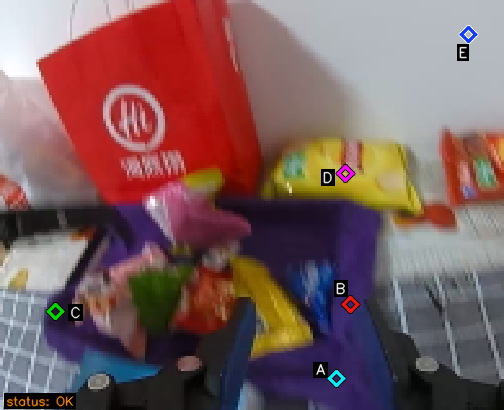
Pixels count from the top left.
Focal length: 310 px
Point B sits 23 centimeters from the camera.
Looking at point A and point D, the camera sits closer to point A.
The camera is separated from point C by 29 centimeters.
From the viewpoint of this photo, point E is 28 centimeters away.
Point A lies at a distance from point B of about 7 centimeters.
